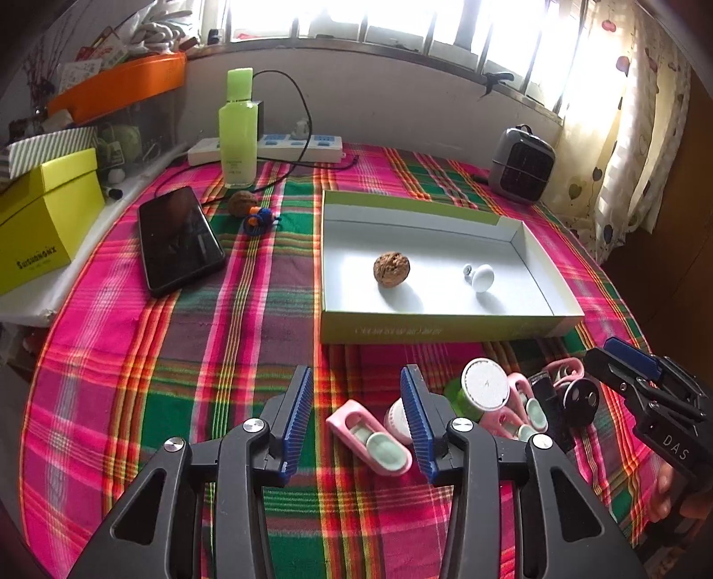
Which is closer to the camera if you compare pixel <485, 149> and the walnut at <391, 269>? the walnut at <391, 269>
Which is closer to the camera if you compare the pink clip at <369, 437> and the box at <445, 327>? the pink clip
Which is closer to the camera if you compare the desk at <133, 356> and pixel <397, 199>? the desk at <133, 356>
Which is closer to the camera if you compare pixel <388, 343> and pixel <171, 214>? pixel <388, 343>
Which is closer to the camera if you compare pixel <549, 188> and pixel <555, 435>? pixel <555, 435>
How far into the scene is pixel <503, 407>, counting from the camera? 145 millimetres
